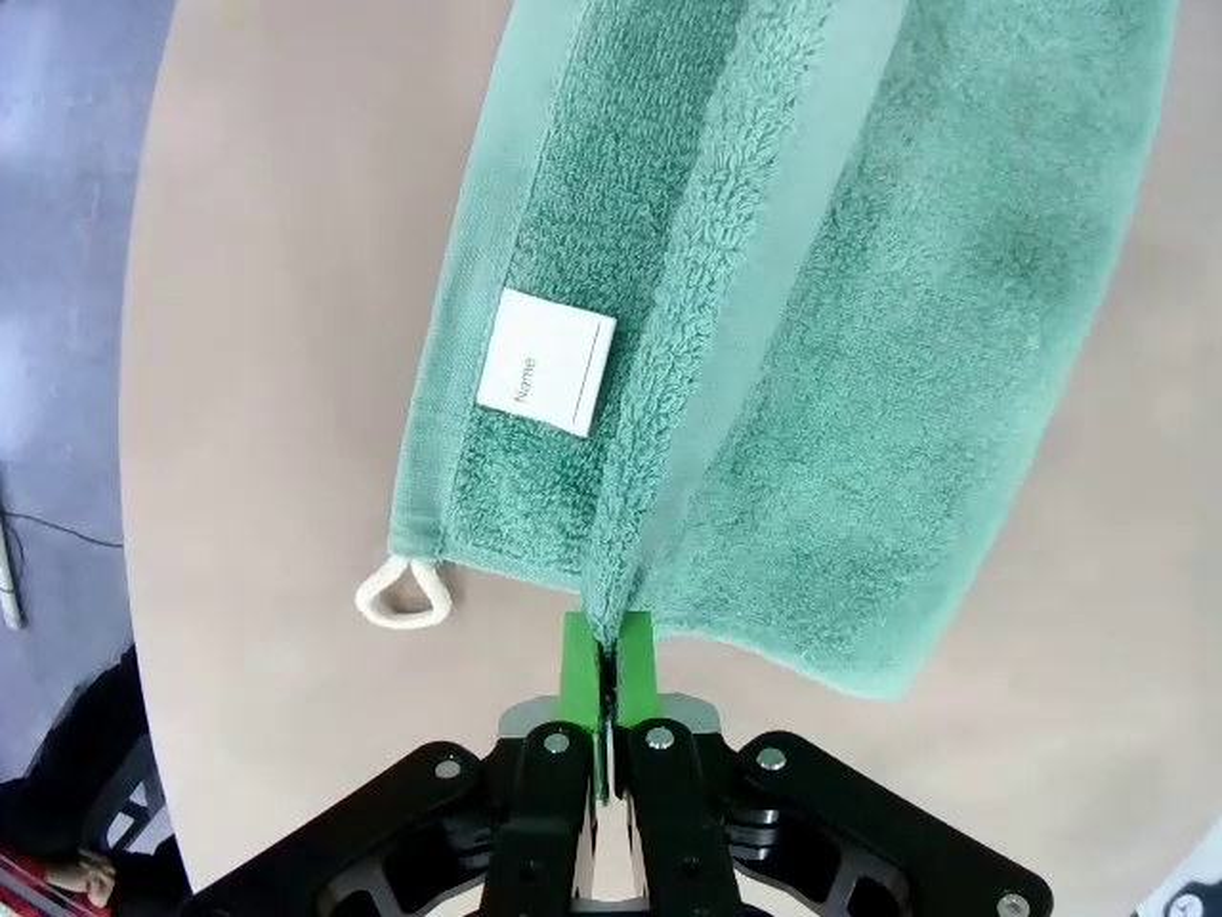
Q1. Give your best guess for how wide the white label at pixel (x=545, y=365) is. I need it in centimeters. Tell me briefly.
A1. My estimate is 3.0 centimeters.

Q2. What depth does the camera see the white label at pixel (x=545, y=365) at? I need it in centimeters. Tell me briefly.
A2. That's 17.8 centimeters.

